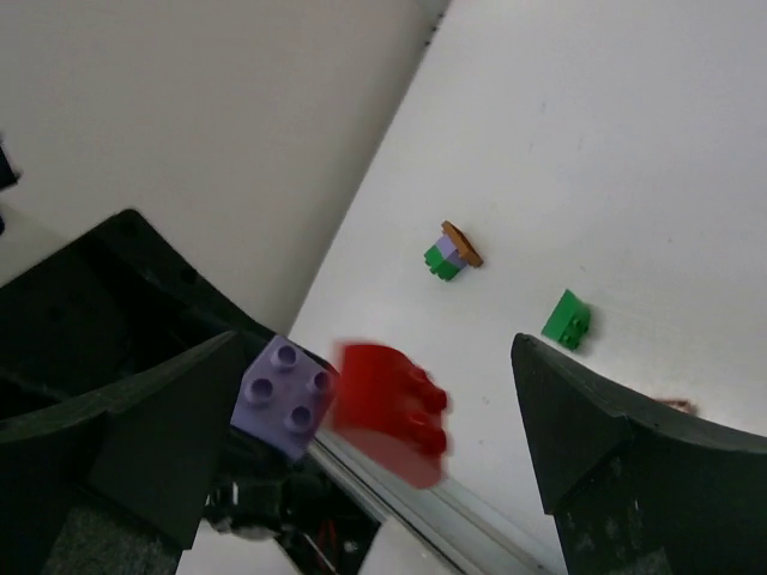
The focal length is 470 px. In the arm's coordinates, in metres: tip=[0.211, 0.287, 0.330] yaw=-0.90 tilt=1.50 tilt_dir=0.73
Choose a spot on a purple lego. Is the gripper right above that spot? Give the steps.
Purple lego: at (285, 394)
Where the gripper would land: (677, 489)
Gap right in the image: about -0.035 m
Gap up in the image: about -0.009 m (measured in the arm's xy plane; from this camera angle, the point appears above the landing spot)
Image right, in the arm's axes = (cos(yaw), sin(yaw)) = (cos(-0.90), sin(-0.90)) = (0.622, -0.783)
Image up, in the arm's axes = (-sin(yaw), cos(yaw)) = (0.783, 0.622)
Move = gap right * image right + gap up * image up = -0.035 * (0.622, -0.783) + (-0.009) * (0.783, 0.622) = (-0.029, 0.022) m
Goal = tip + move = (0.211, 0.287) + (-0.029, 0.022) = (0.182, 0.309) m
Length of the move = sqrt((-0.029)^2 + 0.022^2) = 0.036 m
Lined up (within 0.02 m)? 0.036 >= 0.02, so no
